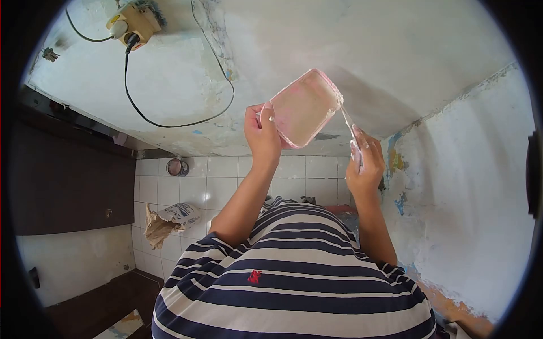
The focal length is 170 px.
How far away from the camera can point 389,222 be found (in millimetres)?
864

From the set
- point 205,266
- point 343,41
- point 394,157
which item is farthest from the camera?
point 394,157

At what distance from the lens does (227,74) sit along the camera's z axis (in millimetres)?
417

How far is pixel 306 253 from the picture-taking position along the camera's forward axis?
0.25m

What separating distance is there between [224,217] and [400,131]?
963 mm

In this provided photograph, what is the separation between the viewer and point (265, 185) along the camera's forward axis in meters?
0.35

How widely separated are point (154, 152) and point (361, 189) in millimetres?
1948

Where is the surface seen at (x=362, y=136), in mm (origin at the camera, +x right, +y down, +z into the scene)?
(160, -71, 283)

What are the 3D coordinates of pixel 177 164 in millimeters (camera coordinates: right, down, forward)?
(-896, -94, 1421)

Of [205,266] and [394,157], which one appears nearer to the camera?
[205,266]

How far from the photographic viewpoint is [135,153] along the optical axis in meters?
1.54

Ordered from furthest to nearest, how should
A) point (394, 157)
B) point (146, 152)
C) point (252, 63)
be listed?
point (146, 152), point (394, 157), point (252, 63)

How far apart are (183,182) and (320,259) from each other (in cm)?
158.3

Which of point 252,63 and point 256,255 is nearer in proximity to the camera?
point 256,255

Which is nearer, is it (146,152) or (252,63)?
(252,63)

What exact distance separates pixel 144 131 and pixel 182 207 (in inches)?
27.78

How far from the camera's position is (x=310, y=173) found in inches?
58.70

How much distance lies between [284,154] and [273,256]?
1282 mm

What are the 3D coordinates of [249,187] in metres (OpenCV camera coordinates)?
(-0.049, 0.023, 0.338)

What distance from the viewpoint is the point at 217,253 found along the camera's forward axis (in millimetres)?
299

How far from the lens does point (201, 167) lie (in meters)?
1.53

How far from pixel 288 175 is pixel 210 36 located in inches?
51.90

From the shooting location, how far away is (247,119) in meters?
0.33
